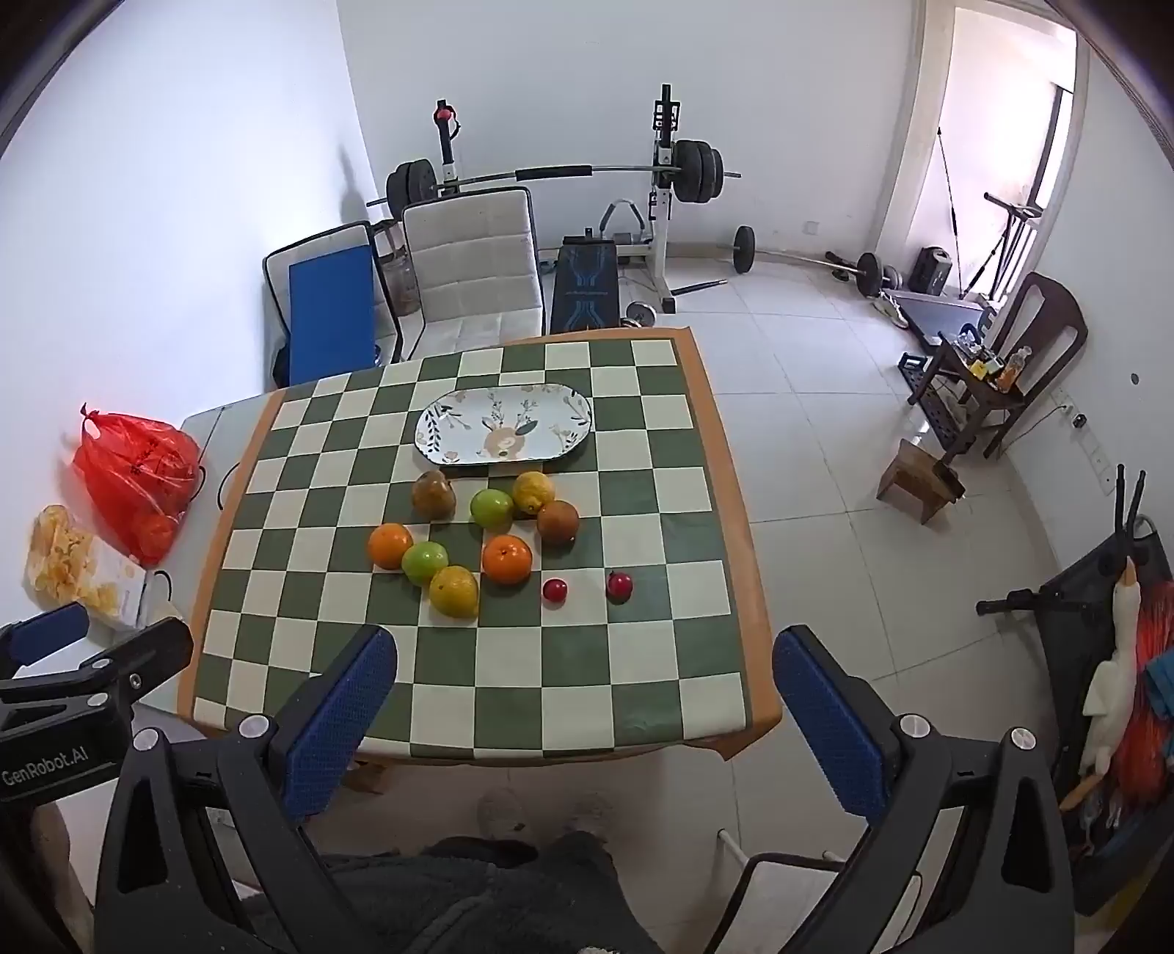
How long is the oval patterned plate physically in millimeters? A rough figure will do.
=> It measures roughly 279 millimeters.
